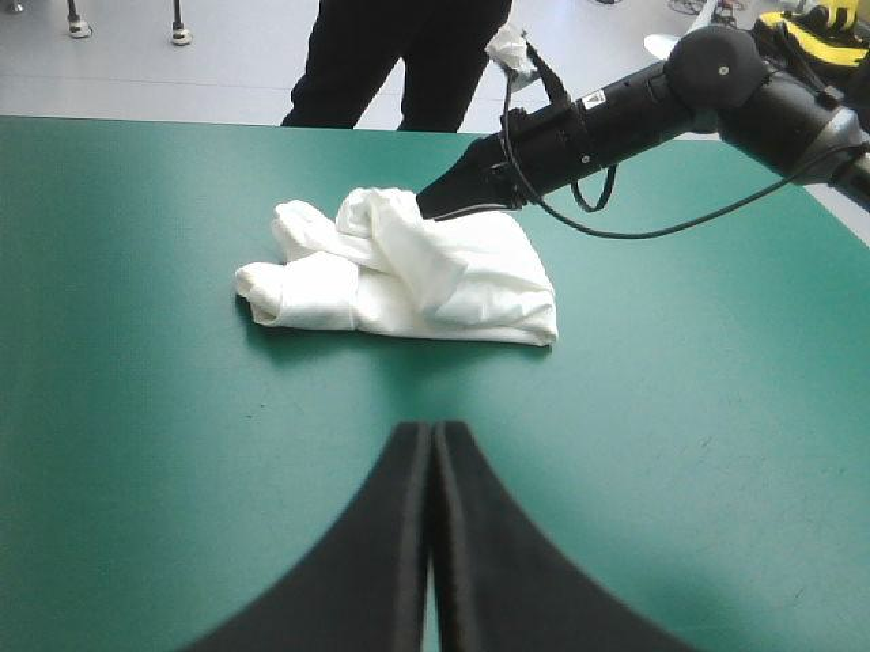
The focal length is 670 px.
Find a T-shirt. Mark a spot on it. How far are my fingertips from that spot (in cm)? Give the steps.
Where the fingertips would meet: pixel (438, 469), depth ≈ 12.0 cm
T-shirt: pixel (449, 280), depth ≈ 57.4 cm
Forward = object depth − fingertip depth = 57.4 − 12.0 = 45.4 cm
Right of the fingertips ≈ 1.5 cm
Down from the fingertips ≈ -4.2 cm
Straight-line distance = √(forward² + right² + down²) = √(45.4² + 1.5² + (-4.2)²) = 45.6 cm
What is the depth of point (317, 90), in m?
1.447
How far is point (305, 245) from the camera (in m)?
0.618
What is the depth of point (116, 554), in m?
0.423
